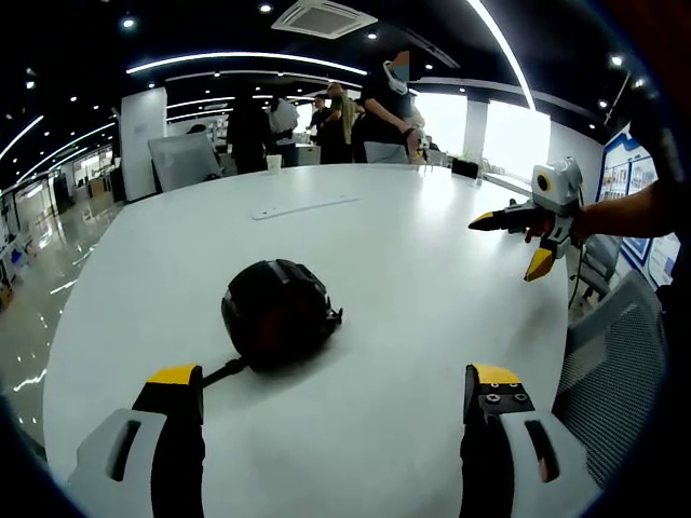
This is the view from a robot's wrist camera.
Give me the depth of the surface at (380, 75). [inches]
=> About 49 in.
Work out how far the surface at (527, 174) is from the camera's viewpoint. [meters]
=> About 3.39 m.
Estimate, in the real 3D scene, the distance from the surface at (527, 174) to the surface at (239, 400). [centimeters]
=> About 560 cm.
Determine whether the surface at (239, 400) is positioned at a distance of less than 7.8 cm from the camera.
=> Nope.
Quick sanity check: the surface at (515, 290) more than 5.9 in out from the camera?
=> Yep.
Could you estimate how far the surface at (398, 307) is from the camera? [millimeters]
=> About 269 mm.
